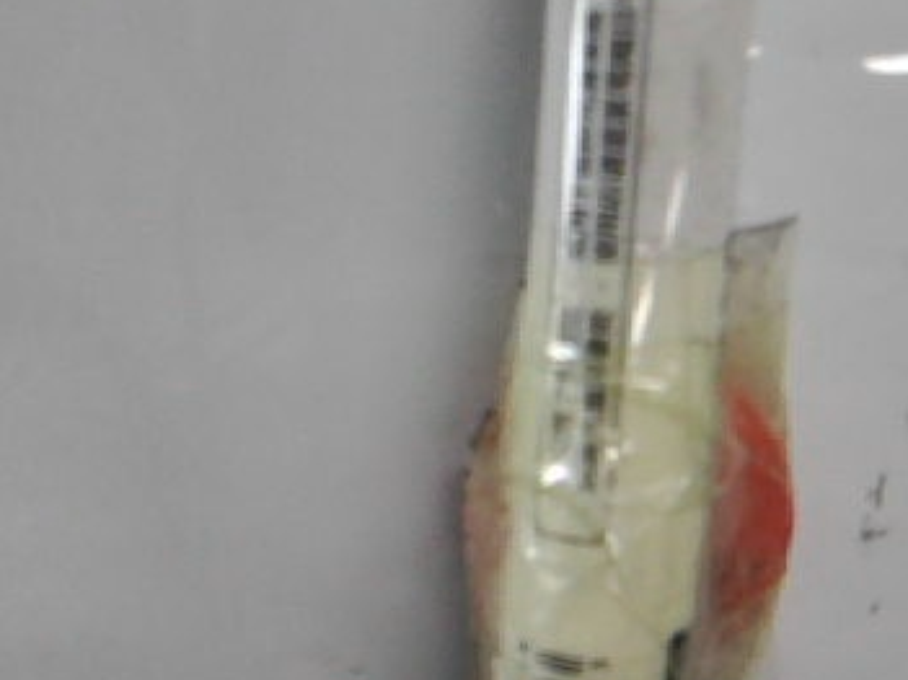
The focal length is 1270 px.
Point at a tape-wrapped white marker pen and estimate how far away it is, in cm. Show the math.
Location: (614, 409)
Endpoints: (502, 472), (711, 490)
Size in pixels = sqrt((711 - 502)**2 + (490 - 472)**2) = 210 px
Physical size ~ 1.5 cm
Depth = focal length * physical size / size in pixels = 1270 * 1.5 / 210 = 9.1 cm
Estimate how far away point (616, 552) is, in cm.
8.9
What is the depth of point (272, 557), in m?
0.115
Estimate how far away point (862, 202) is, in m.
0.109
